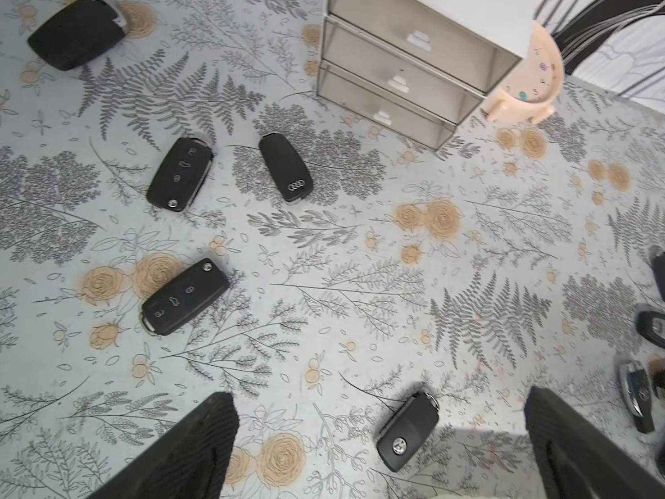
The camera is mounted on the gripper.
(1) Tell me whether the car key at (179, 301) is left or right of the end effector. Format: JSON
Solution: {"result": "left"}
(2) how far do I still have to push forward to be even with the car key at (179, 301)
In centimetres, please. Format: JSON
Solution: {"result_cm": 13.7}
